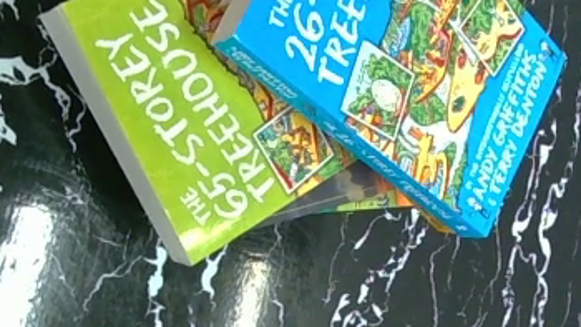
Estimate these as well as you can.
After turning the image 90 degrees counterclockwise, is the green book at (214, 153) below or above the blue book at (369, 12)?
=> below
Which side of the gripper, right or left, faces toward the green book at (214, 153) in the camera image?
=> left
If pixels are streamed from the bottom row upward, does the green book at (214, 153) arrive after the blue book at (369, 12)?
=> no
